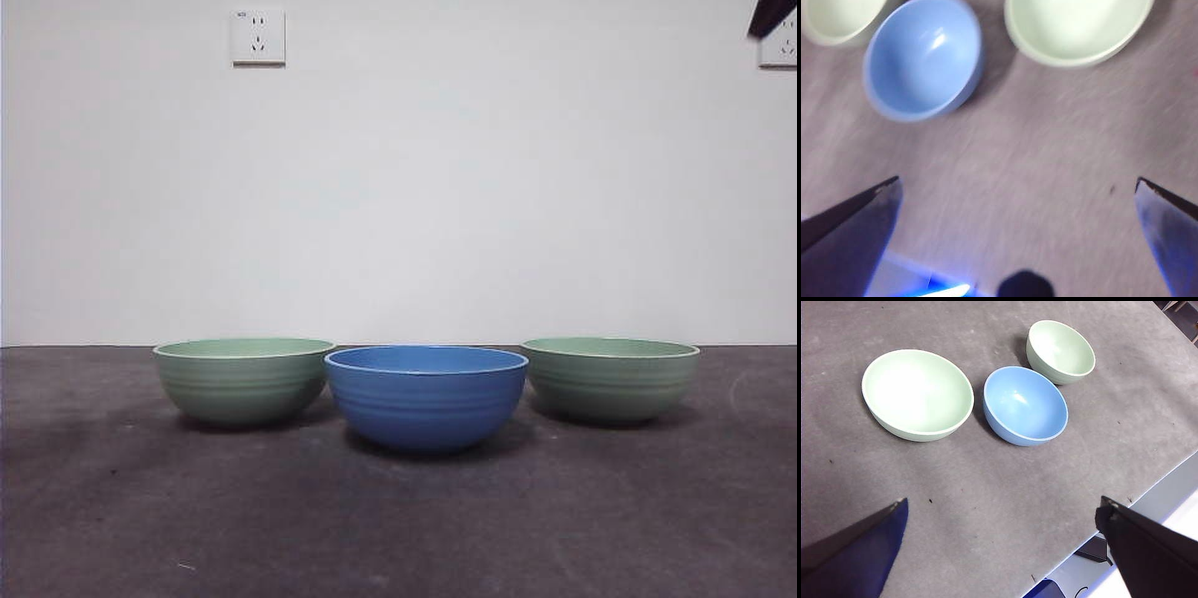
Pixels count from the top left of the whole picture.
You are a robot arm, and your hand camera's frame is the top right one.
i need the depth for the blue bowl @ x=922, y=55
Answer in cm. 41.2
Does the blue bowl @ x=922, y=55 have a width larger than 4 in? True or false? True
